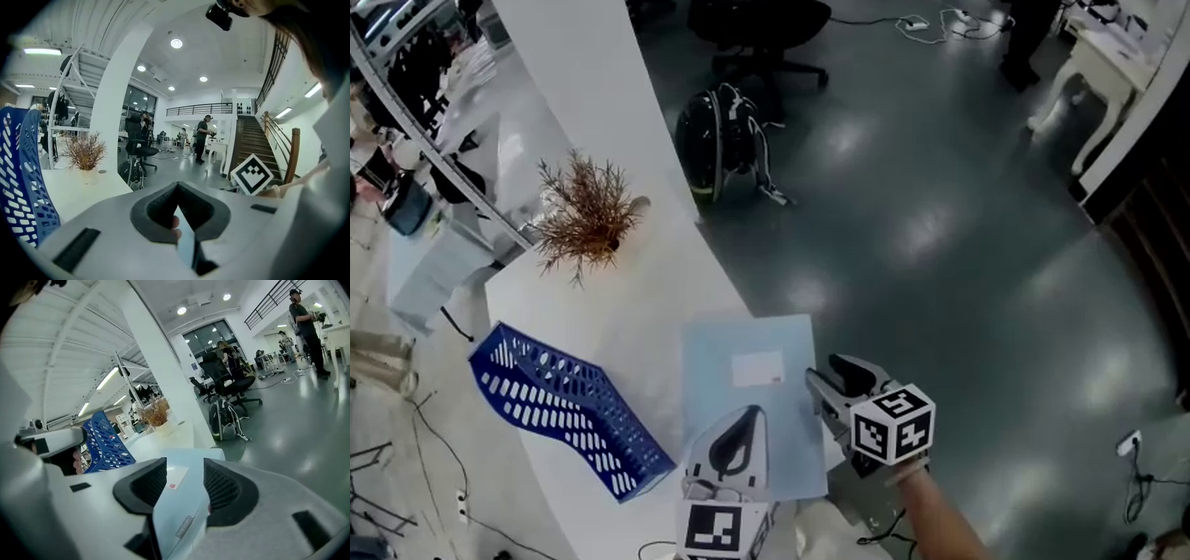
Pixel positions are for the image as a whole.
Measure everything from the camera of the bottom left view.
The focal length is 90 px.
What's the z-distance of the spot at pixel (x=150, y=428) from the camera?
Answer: About 170.5 centimeters.
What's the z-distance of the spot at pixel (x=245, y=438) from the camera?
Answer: About 72.9 centimeters.
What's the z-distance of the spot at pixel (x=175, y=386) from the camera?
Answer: About 79.7 centimeters.
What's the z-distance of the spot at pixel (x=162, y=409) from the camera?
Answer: About 53.4 centimeters.
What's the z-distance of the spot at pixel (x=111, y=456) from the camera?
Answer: About 38.7 centimeters.
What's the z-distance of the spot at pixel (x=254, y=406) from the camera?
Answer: About 113.9 centimeters.
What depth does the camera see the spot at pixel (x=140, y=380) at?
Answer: About 133.8 centimeters.
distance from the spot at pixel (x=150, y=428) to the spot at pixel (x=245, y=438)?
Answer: About 150.3 centimeters.
